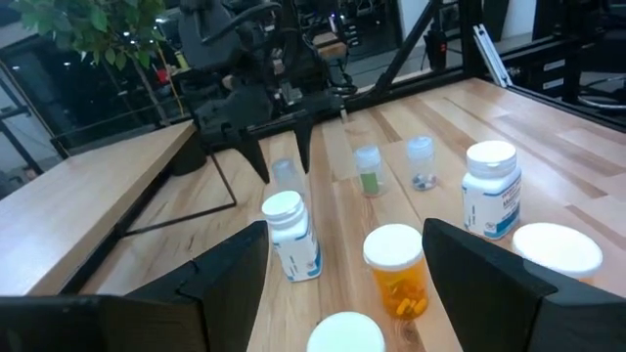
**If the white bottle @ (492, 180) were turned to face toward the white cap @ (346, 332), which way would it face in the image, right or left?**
left

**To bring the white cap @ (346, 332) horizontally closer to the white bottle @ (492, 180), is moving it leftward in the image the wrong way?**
yes

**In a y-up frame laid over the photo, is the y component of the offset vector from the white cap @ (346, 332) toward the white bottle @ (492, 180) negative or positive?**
positive

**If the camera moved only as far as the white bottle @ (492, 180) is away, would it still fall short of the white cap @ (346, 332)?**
no

